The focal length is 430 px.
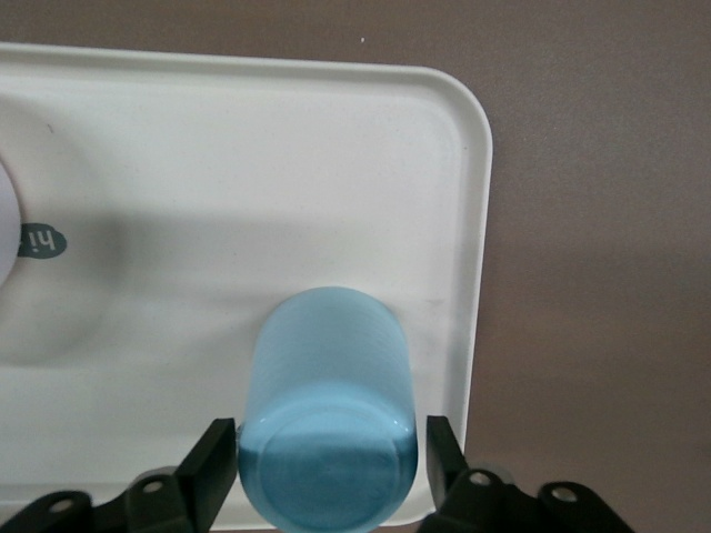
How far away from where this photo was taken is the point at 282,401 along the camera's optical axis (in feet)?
0.412

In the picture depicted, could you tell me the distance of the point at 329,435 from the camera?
0.410 ft

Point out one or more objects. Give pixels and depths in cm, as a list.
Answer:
- light blue cup (327, 418): 12.4 cm

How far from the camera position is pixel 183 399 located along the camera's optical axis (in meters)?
0.205

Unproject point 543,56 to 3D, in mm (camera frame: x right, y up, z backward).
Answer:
(81, 95, -187)

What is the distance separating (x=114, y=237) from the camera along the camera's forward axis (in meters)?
0.188

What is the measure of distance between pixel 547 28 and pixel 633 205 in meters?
0.091

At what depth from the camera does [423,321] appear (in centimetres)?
20.5

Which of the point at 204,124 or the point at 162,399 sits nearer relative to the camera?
the point at 204,124

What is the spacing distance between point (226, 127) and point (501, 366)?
0.172 meters

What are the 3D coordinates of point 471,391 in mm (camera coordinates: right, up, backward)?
(57, -61, -217)

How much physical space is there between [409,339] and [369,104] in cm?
10.8

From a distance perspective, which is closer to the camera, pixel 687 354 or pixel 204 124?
pixel 204 124

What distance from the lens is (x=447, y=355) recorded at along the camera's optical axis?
0.687ft

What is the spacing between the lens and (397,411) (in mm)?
129

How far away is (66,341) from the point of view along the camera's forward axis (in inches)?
7.71

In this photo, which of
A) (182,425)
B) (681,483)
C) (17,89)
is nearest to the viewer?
(17,89)

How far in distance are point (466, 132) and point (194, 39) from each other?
121 mm
